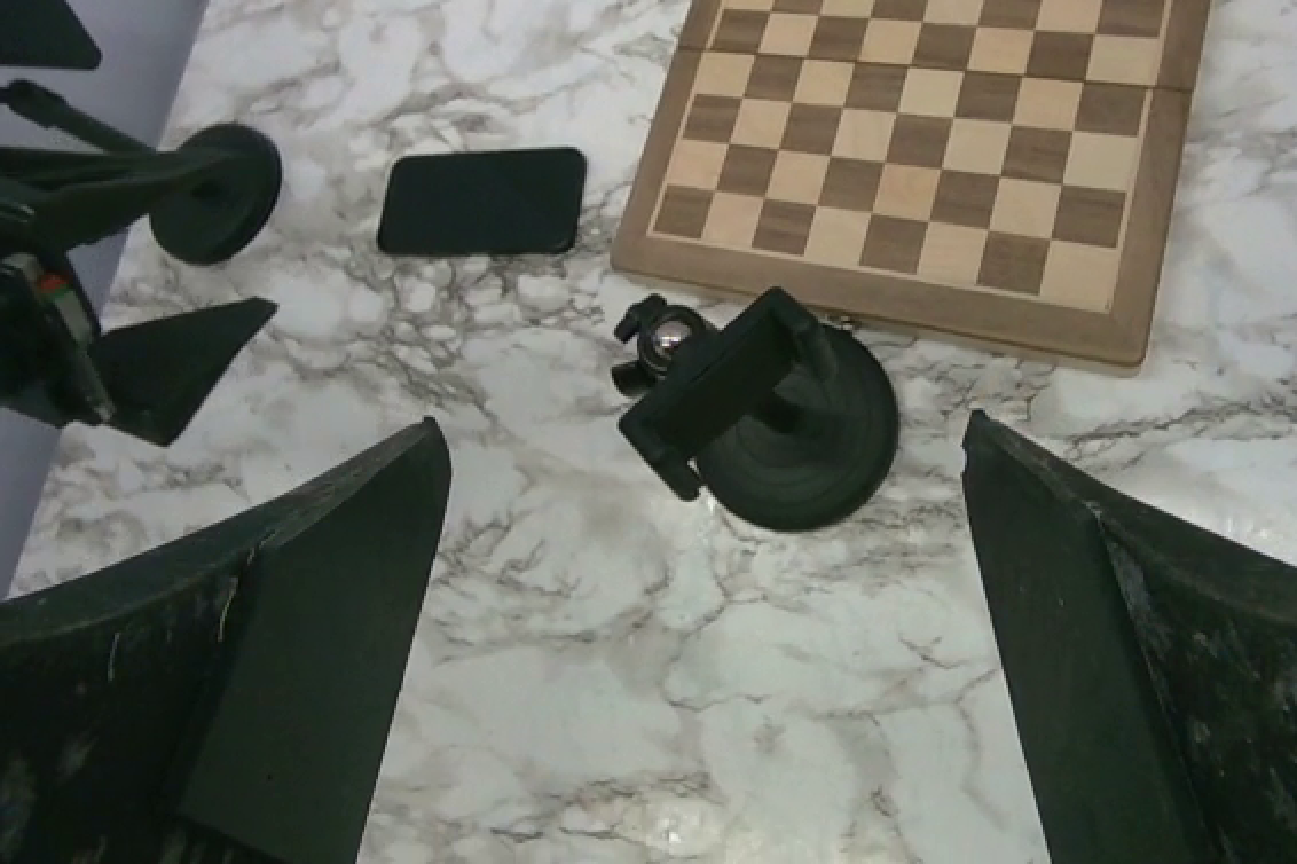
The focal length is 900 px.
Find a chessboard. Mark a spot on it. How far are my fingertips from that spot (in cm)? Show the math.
Where the fingertips would meet: pixel (702, 445), depth ≈ 14.9 cm
Chessboard: pixel (924, 108), depth ≈ 48.6 cm
Forward = object depth − fingertip depth = 48.6 − 14.9 = 33.7 cm
Right of the fingertips ≈ 10.6 cm
Down from the fingertips ≈ -13.7 cm
Total distance = √(forward² + right² + down²) = √(33.7² + 10.6² + (-13.7)²) = 37.9 cm
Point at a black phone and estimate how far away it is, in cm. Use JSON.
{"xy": [507, 200], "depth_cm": 58.0}
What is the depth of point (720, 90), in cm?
53.0
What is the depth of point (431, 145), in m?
0.62
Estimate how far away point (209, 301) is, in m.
0.65
